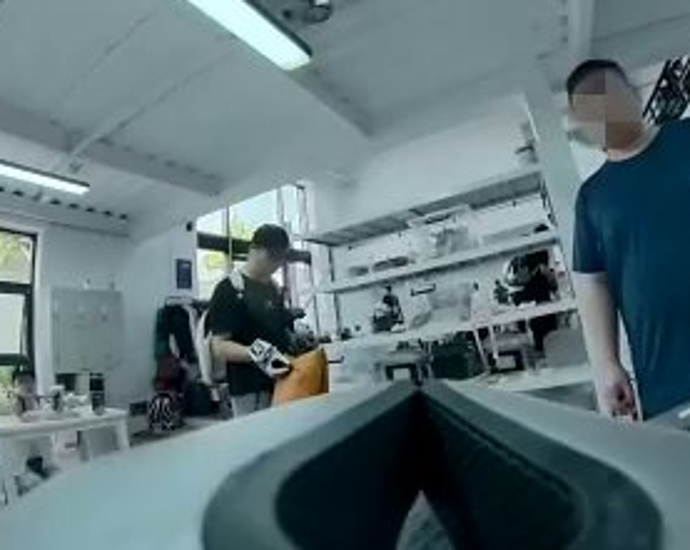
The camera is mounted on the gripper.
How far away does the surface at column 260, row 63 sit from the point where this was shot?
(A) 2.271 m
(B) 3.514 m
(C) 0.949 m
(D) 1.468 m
A
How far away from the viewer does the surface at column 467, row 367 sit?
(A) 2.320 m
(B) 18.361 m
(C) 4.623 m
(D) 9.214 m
A
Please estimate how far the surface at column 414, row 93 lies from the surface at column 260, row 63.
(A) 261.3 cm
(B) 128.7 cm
B
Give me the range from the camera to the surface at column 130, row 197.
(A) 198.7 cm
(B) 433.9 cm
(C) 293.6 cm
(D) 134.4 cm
B
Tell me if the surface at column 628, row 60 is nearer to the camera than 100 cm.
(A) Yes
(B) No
B
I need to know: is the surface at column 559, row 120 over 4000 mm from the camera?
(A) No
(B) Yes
A
